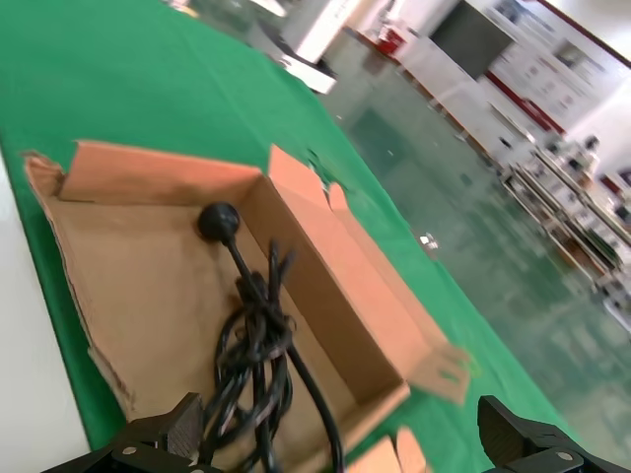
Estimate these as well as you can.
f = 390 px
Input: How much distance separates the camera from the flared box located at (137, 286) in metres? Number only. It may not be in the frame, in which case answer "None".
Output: 0.3
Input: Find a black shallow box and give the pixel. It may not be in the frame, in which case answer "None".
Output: None
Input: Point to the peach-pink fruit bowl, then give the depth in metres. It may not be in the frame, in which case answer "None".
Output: None
